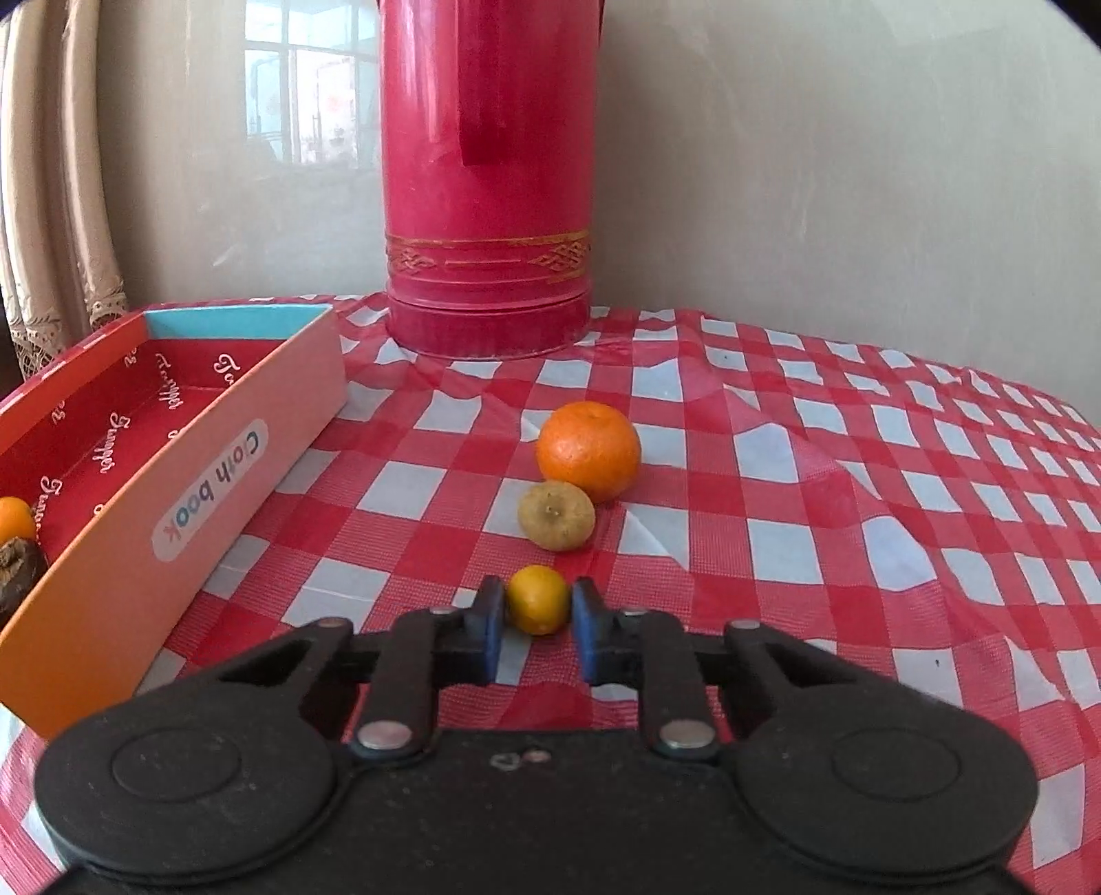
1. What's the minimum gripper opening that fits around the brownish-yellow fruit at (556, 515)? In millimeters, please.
Around 27 mm.
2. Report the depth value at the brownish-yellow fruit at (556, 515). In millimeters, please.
Around 171 mm.
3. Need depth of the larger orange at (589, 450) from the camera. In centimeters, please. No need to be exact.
Around 19 cm.
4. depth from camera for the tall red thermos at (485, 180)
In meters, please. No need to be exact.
Around 0.25 m.
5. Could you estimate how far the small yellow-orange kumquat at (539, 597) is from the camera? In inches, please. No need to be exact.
Around 6 in.
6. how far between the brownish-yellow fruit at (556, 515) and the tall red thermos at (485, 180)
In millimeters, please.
Around 192 mm.
